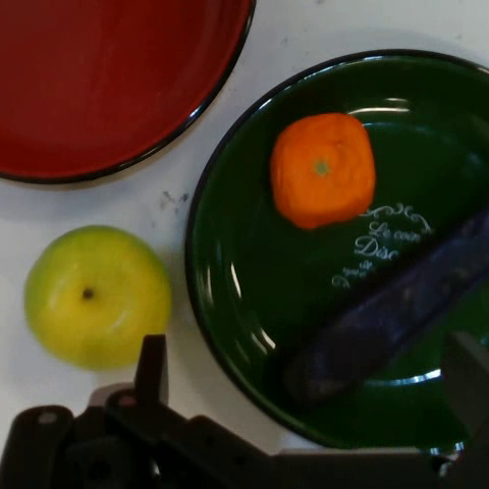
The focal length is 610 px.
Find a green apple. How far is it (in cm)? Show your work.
Location: (97, 295)
Edge pixels: (48, 351), (147, 244)
Apparent size = √((147 − 48)² + (351 − 244)²) = 146 px
Actual size ≈ 7.9 cm
Depth = focal length × actual size ÷ apparent size = 610 × 7.9 ÷ 146 = 33.0 cm
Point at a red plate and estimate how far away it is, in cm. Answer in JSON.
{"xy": [56, 82], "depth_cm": 40.7}
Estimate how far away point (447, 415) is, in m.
0.339
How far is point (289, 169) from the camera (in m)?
0.333
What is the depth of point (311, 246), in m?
0.368
